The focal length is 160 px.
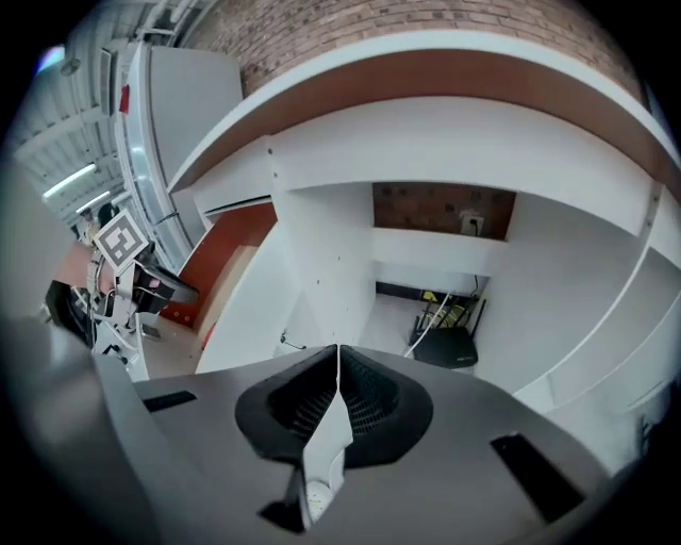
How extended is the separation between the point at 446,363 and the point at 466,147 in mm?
678

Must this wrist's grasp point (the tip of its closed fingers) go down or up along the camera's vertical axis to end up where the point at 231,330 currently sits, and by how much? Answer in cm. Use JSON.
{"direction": "down", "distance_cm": 2.5}

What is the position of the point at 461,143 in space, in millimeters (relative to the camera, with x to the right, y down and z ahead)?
(99, -104, 92)

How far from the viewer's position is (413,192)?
0.601 meters

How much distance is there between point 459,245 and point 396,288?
0.423 meters

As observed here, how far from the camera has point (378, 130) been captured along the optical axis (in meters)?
0.115

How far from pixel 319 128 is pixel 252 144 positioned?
0.333ft

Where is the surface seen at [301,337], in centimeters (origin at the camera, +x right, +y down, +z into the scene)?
(-11.5, 20.4, 45.5)

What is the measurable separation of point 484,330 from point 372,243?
1.900 ft

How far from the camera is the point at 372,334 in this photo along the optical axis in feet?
2.258

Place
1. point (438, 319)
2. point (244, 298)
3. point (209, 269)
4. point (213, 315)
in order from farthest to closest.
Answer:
1. point (438, 319)
2. point (209, 269)
3. point (213, 315)
4. point (244, 298)

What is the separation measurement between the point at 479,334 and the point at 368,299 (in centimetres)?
50.7

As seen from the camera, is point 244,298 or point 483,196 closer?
point 244,298

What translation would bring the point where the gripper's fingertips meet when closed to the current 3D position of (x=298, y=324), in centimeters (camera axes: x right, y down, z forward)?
(-10.2, 8.8, 29.4)

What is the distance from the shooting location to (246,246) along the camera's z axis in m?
0.414

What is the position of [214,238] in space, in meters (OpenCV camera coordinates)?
(-0.339, -0.084, 0.366)

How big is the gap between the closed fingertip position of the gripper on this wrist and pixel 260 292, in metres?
0.153

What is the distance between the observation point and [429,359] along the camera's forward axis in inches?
20.63

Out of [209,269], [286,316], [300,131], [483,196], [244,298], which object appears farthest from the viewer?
[483,196]

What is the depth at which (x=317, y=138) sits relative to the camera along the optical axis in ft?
0.457

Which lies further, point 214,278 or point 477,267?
point 477,267

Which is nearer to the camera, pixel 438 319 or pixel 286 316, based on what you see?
pixel 286 316

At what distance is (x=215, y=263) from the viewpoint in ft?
1.246

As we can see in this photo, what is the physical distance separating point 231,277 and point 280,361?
1.239 ft

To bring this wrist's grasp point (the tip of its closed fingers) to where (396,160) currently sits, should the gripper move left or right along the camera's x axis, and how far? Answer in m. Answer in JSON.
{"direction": "right", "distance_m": 0.059}

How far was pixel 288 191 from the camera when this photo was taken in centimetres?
21.2

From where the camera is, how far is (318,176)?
17.0 centimetres
